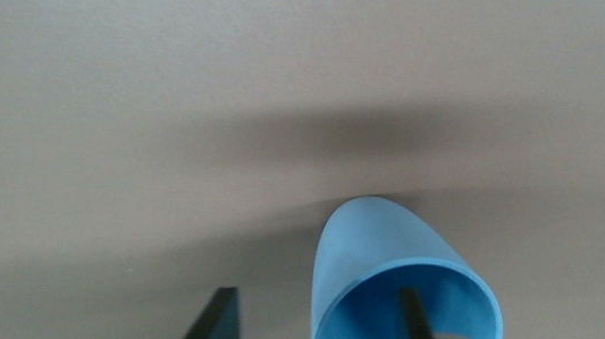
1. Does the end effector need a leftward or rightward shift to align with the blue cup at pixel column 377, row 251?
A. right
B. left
A
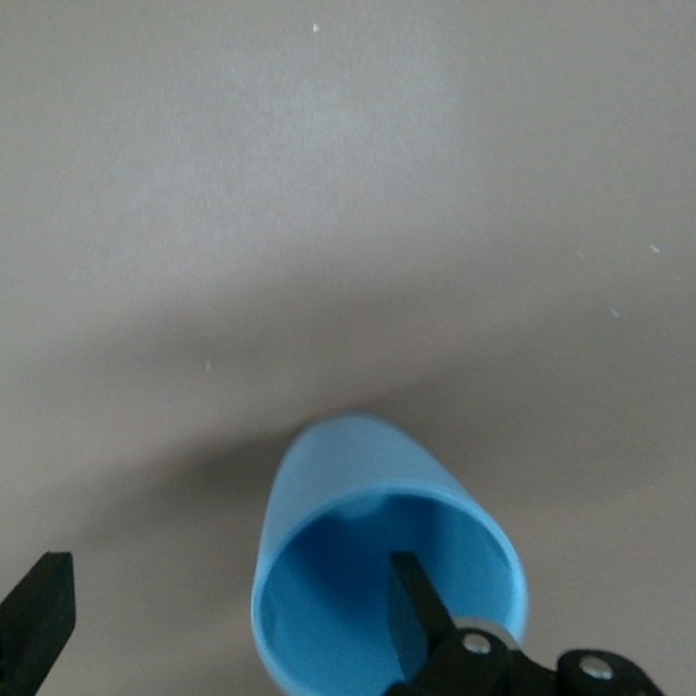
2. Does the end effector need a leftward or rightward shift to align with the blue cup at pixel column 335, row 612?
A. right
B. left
A
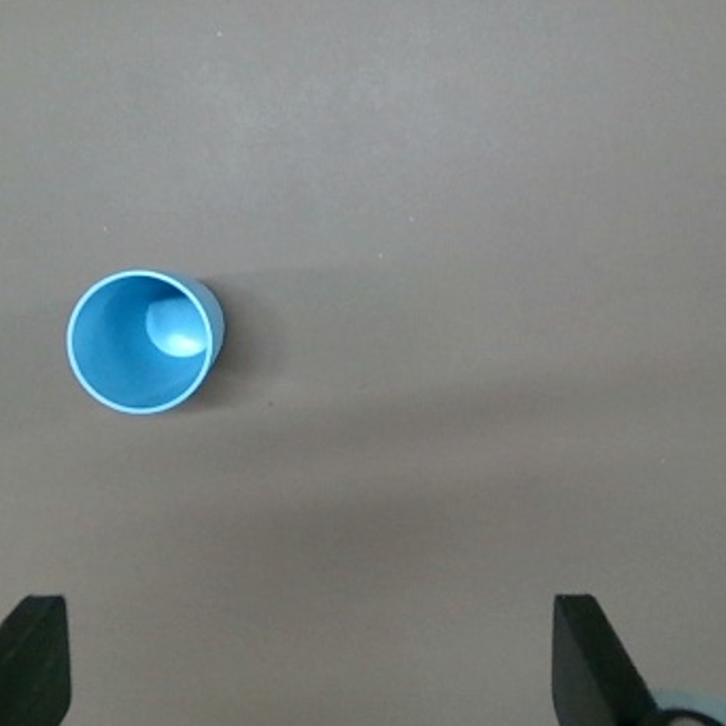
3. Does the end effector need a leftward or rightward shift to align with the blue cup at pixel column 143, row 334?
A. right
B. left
B
